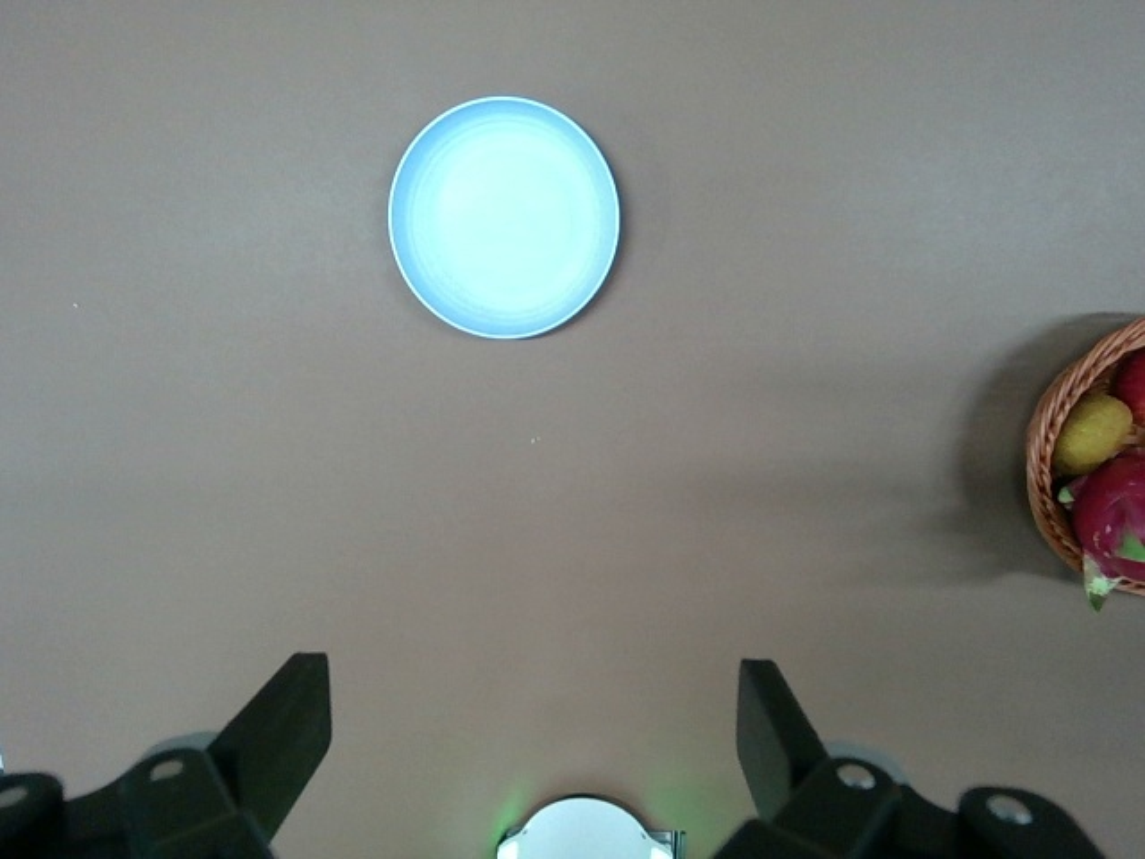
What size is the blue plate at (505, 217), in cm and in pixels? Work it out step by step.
Actual size ≈ 20.1 cm
Edge pixels: (504, 97), (504, 339)
Size in the image = 339 - 97 = 242 px
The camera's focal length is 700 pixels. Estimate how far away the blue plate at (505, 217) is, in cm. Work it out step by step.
Depth = focal length × actual size / size in the image = 700 × 20.1 / 242 = 58.1 cm
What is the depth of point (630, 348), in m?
0.629
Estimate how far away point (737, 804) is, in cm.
72.6
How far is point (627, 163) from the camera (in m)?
0.595
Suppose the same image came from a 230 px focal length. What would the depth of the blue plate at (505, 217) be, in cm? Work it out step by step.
Depth = focal length × actual size / size in the image = 230 × 20.1 / 242 = 19.1 cm
